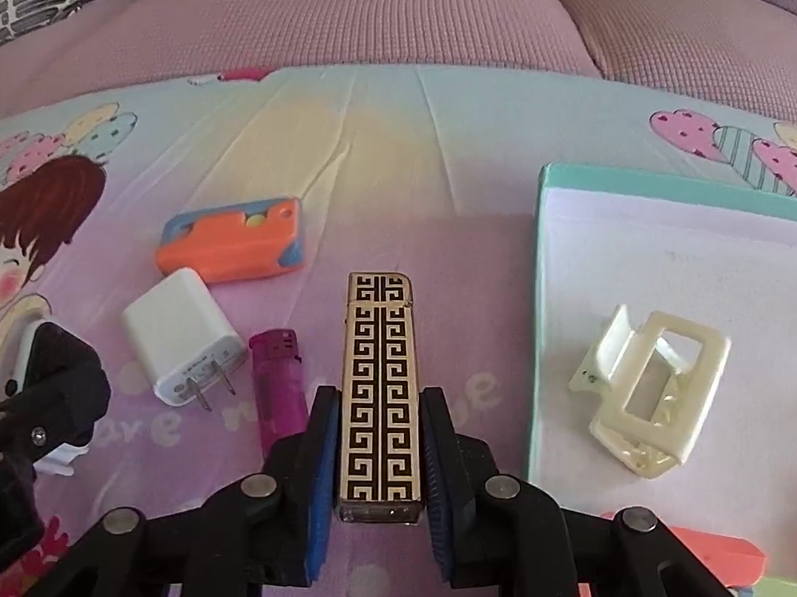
Does the right side of the frame lie nearer to the tray at (680, 250) than the left side does?
(1) no
(2) yes
-> 2
Say the tray at (680, 250) is blown rightward. Does it drift toward the edge or the middle of the image?
(1) the edge
(2) the middle
-> 1
